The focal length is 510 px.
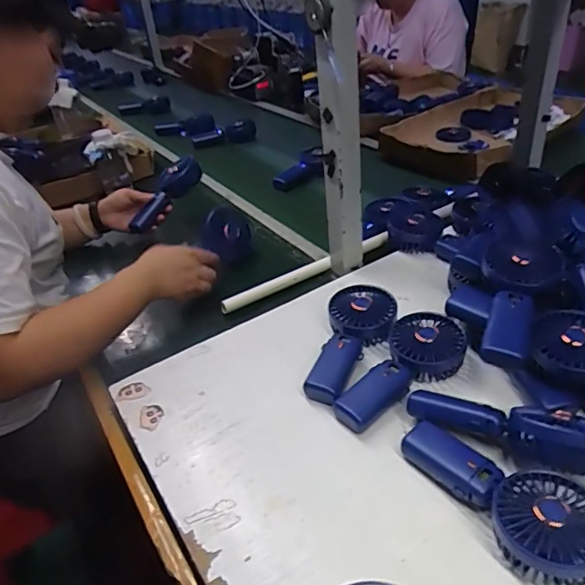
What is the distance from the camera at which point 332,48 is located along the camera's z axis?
62.6cm

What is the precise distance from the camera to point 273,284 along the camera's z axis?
82.1 centimetres

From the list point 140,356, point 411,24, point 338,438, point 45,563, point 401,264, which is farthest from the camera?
point 411,24

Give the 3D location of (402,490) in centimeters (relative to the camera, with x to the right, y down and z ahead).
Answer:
(10.5, 18.8, 48.4)

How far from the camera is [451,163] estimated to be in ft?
3.915

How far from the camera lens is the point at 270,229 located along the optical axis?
3.316 ft

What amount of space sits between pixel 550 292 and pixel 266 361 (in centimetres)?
35.6

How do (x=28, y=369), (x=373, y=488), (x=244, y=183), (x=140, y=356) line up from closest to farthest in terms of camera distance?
(x=373, y=488), (x=28, y=369), (x=140, y=356), (x=244, y=183)

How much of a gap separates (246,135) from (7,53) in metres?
0.868

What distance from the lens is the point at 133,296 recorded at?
28.67 inches

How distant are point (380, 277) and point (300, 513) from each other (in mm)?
406

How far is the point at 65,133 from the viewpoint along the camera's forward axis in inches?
65.34

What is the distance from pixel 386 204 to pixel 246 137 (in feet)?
2.486

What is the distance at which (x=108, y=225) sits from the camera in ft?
3.362

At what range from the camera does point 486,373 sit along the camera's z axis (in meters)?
0.616

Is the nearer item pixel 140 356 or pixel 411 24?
pixel 140 356

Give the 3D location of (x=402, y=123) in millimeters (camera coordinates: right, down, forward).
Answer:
(312, -479, 1438)

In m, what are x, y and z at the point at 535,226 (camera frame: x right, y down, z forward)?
(0.287, -0.078, 0.601)

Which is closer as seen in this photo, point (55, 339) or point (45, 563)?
point (55, 339)

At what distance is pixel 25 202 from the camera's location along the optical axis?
0.652m

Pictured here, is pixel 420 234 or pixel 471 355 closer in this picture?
pixel 471 355

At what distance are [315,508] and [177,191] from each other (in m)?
0.743

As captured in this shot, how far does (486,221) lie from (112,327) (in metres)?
0.569
